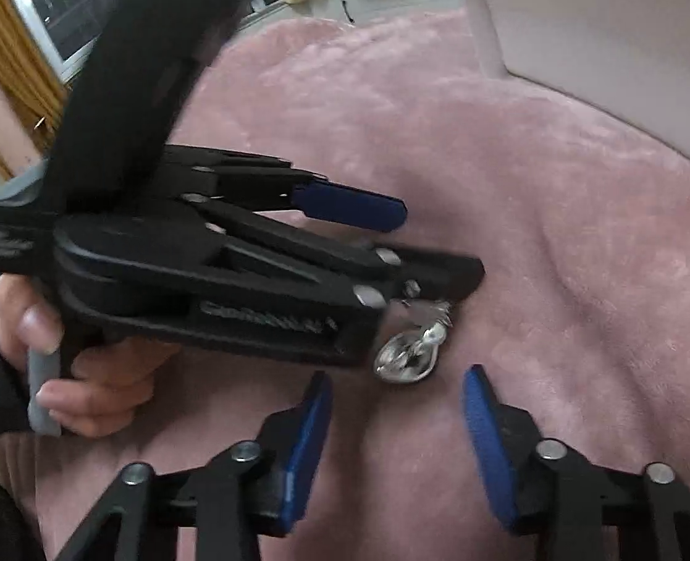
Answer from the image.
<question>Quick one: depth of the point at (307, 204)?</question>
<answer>Roughly 17.0 centimetres from the viewpoint.</answer>
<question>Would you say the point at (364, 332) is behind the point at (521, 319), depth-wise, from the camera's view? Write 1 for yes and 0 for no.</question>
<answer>0</answer>
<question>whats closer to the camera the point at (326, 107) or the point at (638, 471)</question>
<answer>That's the point at (638, 471).</answer>
